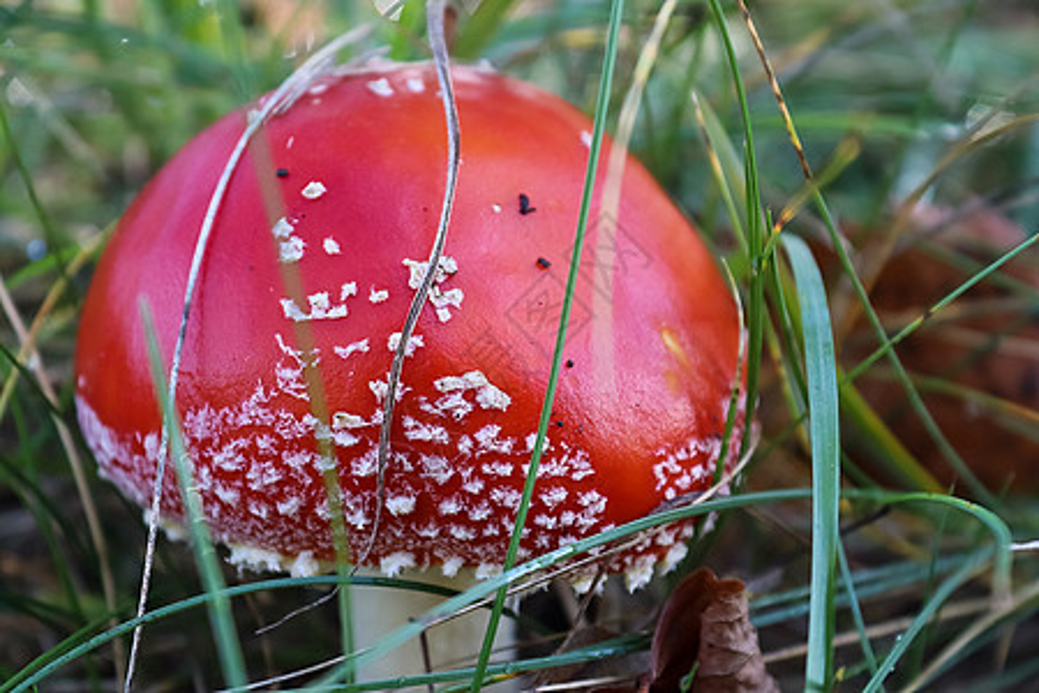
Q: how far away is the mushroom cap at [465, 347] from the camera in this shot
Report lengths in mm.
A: I'd estimate 209 mm.
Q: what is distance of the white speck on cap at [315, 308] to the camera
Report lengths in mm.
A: The depth is 209 mm.
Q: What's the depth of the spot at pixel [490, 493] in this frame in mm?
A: Roughly 208 mm.
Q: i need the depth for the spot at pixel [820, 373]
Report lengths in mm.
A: About 208 mm.
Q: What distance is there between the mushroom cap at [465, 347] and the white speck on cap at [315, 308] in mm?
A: My estimate is 22 mm.
